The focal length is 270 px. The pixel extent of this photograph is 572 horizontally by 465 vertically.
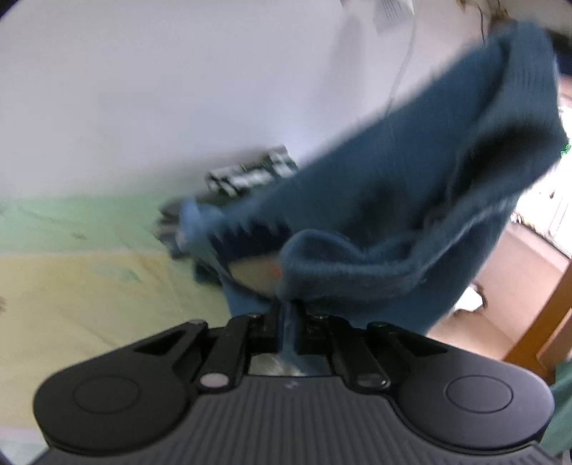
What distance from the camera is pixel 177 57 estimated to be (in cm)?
42.4

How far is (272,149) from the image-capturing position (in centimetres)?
66.4

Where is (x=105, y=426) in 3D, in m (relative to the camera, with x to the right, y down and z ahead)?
(-0.039, 0.038, 0.034)

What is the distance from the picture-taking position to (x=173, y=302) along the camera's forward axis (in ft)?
1.11

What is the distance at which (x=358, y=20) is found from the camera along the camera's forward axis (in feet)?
1.80

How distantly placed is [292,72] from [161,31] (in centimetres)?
33.6

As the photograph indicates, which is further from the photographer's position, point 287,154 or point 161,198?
point 287,154

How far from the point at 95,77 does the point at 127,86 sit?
8.0 centimetres

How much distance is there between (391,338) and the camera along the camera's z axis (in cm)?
8.0

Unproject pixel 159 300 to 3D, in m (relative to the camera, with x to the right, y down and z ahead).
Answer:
(-0.190, 0.083, 0.334)

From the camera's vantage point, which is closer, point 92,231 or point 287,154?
point 92,231

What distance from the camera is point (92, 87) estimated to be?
35.9 cm

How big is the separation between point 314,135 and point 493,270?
2.26 meters

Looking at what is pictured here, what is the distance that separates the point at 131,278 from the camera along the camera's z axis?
1.142 ft

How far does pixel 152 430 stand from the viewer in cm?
3.8

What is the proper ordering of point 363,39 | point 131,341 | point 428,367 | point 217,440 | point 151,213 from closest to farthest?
point 217,440
point 428,367
point 131,341
point 151,213
point 363,39

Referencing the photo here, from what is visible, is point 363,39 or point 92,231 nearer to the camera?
point 92,231

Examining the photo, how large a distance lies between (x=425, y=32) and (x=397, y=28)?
168mm

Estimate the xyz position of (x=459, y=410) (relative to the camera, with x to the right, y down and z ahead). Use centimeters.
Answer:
(3.7, 3.8, 4.2)

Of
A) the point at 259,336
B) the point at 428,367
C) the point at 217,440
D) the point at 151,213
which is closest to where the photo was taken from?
the point at 217,440

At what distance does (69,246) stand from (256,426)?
1.592 feet

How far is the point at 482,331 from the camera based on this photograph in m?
1.82

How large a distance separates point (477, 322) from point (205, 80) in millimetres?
2552
